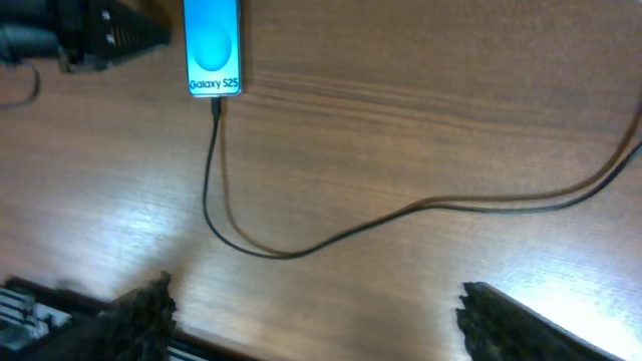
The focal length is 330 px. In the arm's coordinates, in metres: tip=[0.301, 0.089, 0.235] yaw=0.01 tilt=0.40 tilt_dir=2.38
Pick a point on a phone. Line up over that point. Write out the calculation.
Phone: pixel (213, 15)
Spot straight below the gripper: (390, 179)
Gap right in the picture ≈ -0.190 m
Gap up in the picture ≈ 0.169 m
Picture right, in the arm's axes = (cos(yaw), sin(yaw)) = (cos(0.01), sin(0.01)) = (1.000, 0.010)
Picture up, in the arm's axes = (-sin(yaw), cos(yaw)) = (-0.010, 1.000)
Move = gap right × picture right + gap up × picture up = -0.190 × (1.000, 0.010) + 0.169 × (-0.010, 1.000) = (-0.192, 0.167) m
New position = tip + move = (0.301, 0.089) + (-0.192, 0.167) = (0.109, 0.256) m
Length of the move = √((-0.192)² + 0.167²) = 0.254 m
Already lined up (within 0.02 m)? 0.254 ≥ 0.02, so no
